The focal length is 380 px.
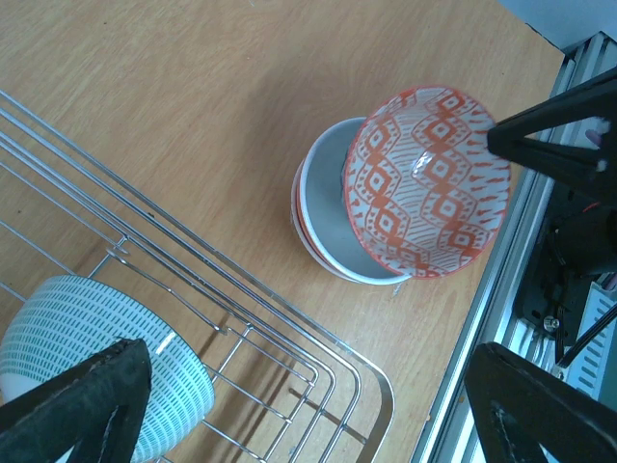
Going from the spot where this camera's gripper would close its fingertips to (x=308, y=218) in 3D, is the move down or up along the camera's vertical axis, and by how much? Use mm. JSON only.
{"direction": "up", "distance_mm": 40}

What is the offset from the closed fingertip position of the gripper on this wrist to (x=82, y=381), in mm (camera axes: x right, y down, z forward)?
(-42, -6, -26)

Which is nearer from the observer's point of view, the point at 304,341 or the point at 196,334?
the point at 196,334

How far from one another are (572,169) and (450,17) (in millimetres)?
305

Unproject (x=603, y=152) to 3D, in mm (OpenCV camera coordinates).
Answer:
(154, -39, 193)

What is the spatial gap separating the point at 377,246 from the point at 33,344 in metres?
0.194

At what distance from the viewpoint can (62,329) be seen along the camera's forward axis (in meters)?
0.161

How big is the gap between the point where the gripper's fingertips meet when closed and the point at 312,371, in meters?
0.226

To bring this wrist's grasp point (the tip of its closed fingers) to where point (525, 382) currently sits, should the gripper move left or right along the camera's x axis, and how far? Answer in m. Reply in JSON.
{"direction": "right", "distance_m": 0.041}

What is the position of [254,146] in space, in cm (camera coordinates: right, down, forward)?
(-4.4, -7.3, 33.3)

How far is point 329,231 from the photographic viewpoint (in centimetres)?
27.1

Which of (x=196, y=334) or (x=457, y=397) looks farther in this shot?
(x=457, y=397)

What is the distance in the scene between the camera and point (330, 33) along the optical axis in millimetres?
380

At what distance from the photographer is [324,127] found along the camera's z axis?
355 millimetres

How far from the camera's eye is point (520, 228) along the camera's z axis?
0.394 m

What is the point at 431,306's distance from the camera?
347 mm

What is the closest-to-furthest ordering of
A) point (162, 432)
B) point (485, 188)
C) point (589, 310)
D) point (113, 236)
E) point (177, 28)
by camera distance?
point (162, 432), point (485, 188), point (113, 236), point (177, 28), point (589, 310)

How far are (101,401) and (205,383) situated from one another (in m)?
0.120

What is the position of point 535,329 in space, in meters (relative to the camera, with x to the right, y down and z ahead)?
(0.227, 0.099, 0.369)

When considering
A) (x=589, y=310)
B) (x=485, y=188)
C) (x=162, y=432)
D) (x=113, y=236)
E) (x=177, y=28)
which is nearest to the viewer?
(x=162, y=432)

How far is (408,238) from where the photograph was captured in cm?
26.6

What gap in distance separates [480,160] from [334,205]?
104mm

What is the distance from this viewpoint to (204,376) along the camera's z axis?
0.608ft

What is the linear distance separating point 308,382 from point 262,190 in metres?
0.161

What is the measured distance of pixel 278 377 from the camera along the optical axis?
0.297 meters

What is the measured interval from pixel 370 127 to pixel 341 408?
0.725 ft

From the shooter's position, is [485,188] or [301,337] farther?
[301,337]
